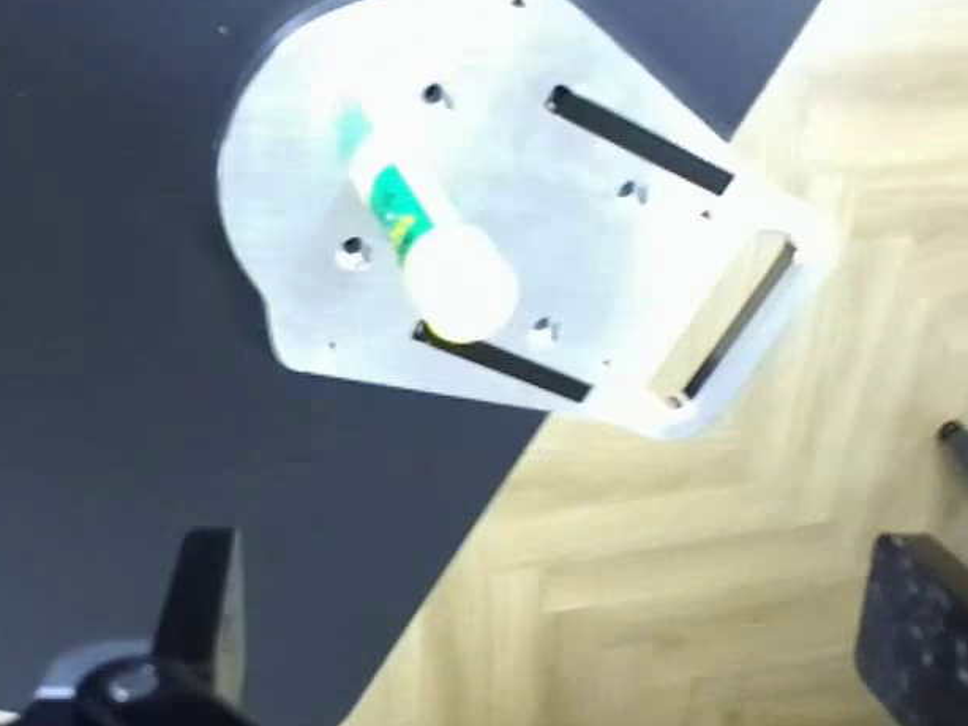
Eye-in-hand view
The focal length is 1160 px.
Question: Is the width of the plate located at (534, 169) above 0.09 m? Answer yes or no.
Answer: Yes

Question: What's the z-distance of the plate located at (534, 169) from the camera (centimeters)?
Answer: 48 cm

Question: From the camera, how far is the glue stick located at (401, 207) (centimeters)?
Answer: 42 cm

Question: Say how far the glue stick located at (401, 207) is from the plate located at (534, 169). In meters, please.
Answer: 0.09 m

